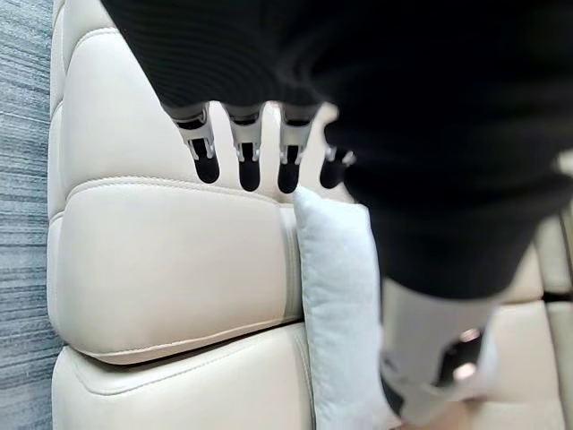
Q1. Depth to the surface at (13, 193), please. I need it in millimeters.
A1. 533

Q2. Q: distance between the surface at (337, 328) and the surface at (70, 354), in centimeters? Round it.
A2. 35

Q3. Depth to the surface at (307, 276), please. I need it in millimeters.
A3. 465

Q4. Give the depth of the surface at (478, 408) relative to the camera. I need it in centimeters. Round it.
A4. 66

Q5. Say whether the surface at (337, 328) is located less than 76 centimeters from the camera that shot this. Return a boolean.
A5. true

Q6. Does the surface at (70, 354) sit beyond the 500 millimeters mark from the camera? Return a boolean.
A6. false

